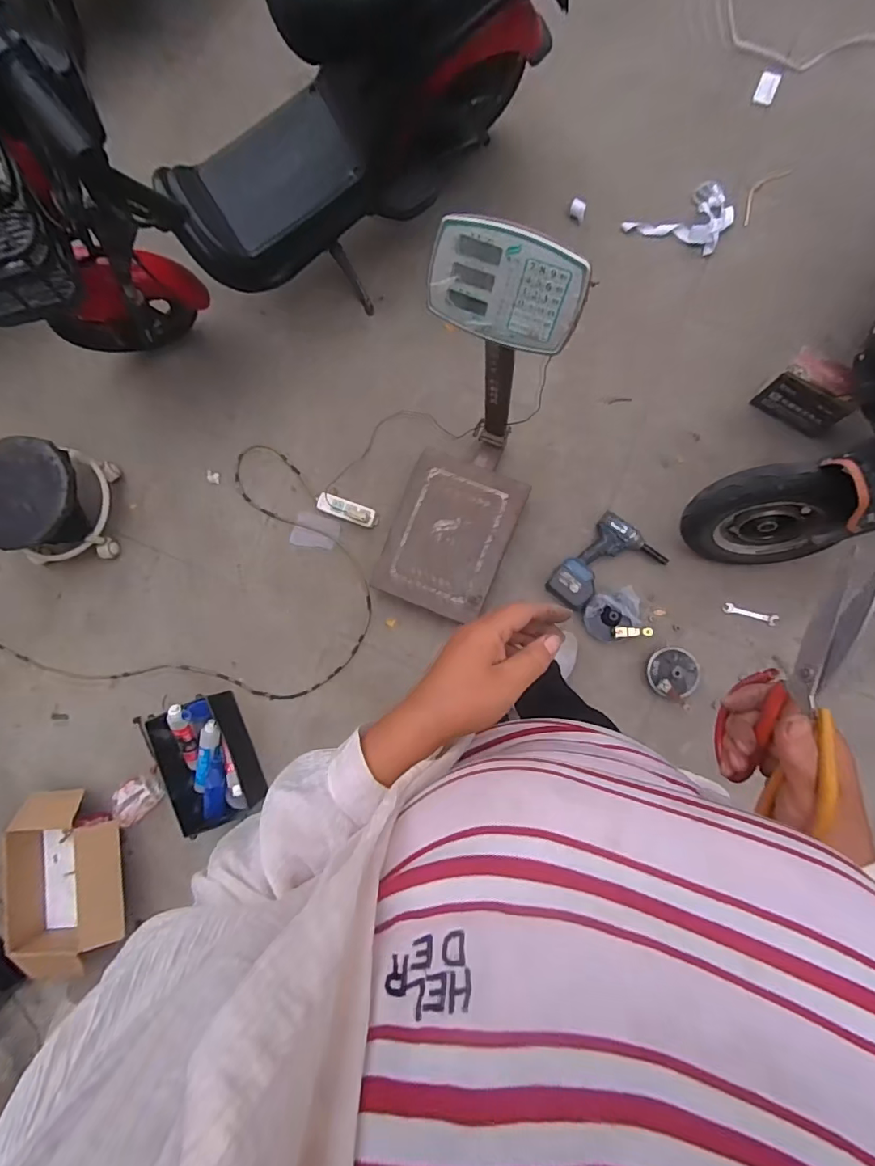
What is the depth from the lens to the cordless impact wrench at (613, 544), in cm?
129.0
